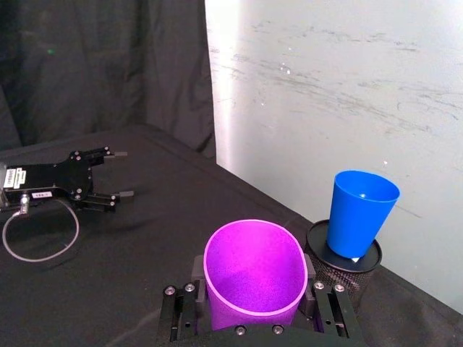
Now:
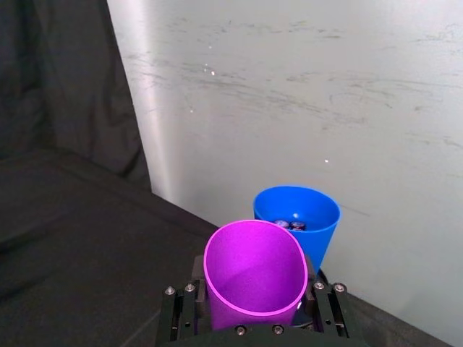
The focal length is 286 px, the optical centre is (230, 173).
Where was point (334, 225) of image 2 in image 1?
[394, 201]
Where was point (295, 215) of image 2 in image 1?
[362, 195]
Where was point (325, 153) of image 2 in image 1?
[385, 155]
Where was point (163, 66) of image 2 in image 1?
[243, 61]
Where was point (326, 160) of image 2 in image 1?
[385, 162]
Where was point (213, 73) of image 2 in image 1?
[288, 72]
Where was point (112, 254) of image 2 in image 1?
[199, 212]
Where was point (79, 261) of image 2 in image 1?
[175, 213]
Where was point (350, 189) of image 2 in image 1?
[405, 191]
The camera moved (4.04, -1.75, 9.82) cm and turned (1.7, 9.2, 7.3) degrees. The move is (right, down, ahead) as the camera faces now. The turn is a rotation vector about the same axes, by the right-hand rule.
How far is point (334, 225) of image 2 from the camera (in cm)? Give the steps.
Match in image 1: (394, 201)
Lens distortion: small
With the camera's turn undone = (394, 201) rotated by (-1.7, -9.2, -7.3) degrees = (341, 190)
Shift in y = 190 - 225 = -35 px
Pixels from centre = 190 - 173 = 17 px
Depth = (focal length × move down - pixels from centre × move ahead) / shift = (286 × (-1.75) - 17 × 9.82) / (-35) = (-500.5 - 166.94) / (-35) = -667.44 / (-35) = 19.1 cm
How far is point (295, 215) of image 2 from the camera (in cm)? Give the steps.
Match in image 1: (362, 195)
Lens distortion: small
With the camera's turn undone = (362, 195) rotated by (-1.7, -9.2, -7.3) degrees = (312, 189)
Shift in y = 189 - 215 = -26 px
Pixels from centre = 189 - 173 = 16 px
Depth = (focal length × move down - pixels from centre × move ahead) / shift = (286 × (-1.75) - 16 × 9.82) / (-26) = (-500.5 - 157.12) / (-26) = -657.62 / (-26) = 25.3 cm
